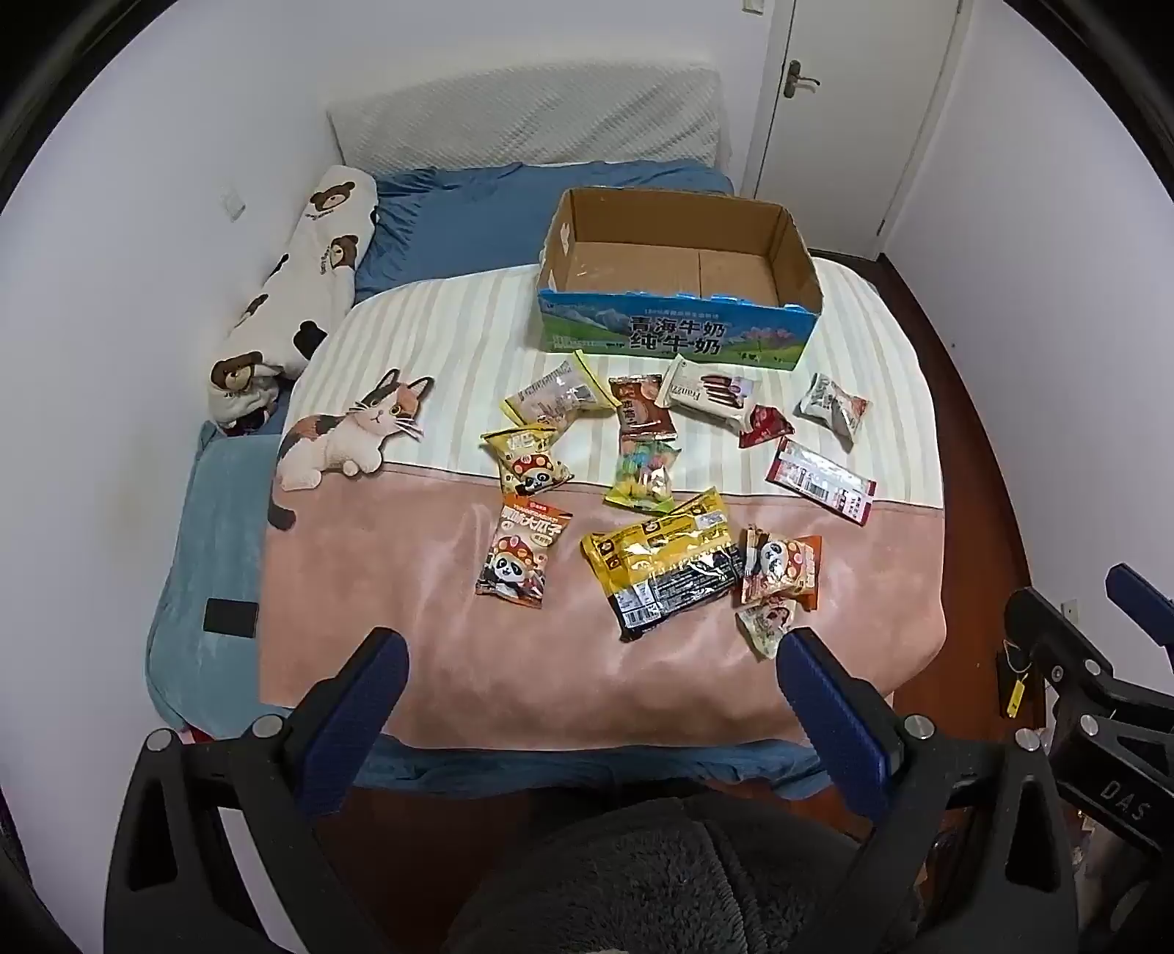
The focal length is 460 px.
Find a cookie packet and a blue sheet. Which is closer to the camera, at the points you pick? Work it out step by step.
Cookie packet: pixel (527, 531), depth: about 46.0 cm
Blue sheet: pixel (442, 223), depth: about 113.1 cm
Depths: 46.0 < 113.1
Closer: cookie packet
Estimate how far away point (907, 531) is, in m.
0.460
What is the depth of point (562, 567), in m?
0.464
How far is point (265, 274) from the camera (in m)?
0.852
